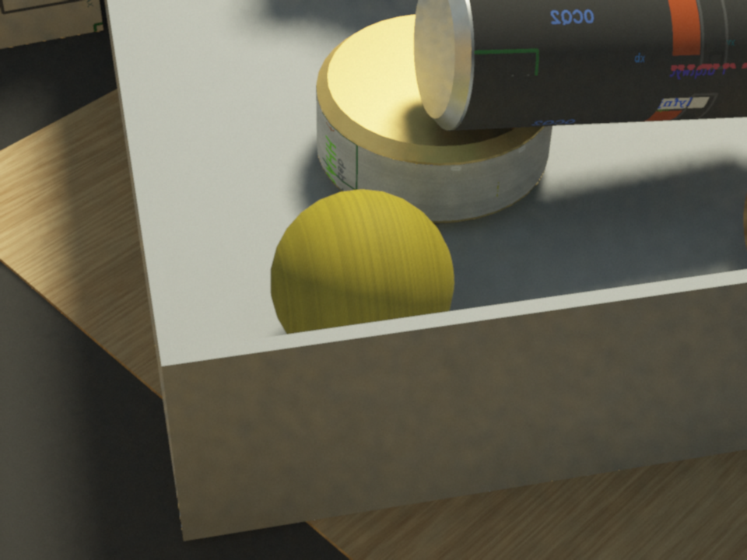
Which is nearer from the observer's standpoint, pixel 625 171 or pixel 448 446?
pixel 448 446

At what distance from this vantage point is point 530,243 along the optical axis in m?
0.51

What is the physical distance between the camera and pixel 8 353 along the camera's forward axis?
0.48 meters

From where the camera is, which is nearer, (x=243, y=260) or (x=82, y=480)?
(x=82, y=480)

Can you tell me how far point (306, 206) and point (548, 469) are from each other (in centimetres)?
14.1

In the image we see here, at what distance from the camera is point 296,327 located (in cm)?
44.3

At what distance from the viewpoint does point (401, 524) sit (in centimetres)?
43.2

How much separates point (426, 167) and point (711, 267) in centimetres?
10.4

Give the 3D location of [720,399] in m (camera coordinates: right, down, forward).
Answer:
(0.101, 0.035, 0.433)

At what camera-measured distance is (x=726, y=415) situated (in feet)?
1.44

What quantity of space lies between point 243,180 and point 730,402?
195 millimetres

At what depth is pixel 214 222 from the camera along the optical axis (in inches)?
20.42

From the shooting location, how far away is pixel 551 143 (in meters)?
0.55

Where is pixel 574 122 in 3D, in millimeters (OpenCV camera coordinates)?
(66, -52, 490)

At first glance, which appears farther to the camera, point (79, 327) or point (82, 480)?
point (79, 327)

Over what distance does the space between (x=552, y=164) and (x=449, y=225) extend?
0.170ft

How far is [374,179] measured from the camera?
50.8 centimetres
